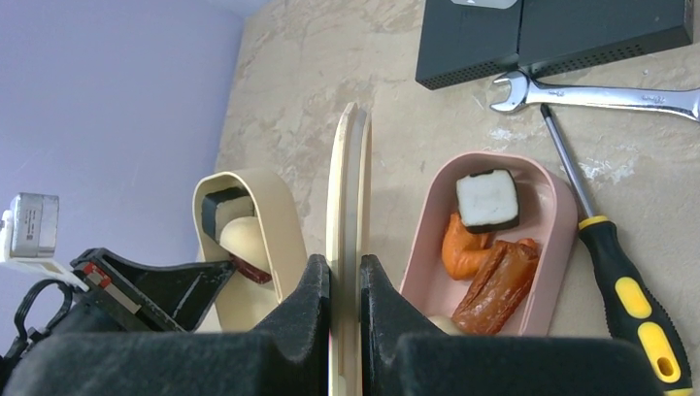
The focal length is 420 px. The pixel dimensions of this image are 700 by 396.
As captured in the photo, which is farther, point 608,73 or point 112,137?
point 112,137

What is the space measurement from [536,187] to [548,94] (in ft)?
0.232

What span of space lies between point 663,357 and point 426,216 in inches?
11.34

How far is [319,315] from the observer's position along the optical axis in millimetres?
92

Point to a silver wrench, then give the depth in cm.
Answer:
(632, 99), 26.7 cm

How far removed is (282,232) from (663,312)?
24.4 cm

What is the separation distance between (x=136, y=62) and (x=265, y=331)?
744mm

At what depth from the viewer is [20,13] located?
59.8cm

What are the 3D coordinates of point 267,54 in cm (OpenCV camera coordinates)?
(-13.6, -23.5, 69.3)

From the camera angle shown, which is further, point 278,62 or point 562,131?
point 278,62

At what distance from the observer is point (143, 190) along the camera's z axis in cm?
69.8

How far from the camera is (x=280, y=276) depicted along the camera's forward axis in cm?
32.1

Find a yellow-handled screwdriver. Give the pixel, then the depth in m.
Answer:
(627, 293), 0.227 m

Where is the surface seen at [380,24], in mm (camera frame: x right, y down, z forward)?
(34, -199, 485)

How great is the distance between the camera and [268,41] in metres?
0.701

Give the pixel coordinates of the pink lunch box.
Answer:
(564,225)

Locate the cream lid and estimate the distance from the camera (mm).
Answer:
(348,186), 130 mm

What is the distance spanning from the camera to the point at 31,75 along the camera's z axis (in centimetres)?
60.5

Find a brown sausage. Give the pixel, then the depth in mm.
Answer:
(499,288), 283 mm

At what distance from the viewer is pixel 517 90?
327 mm

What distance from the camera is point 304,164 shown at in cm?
53.7
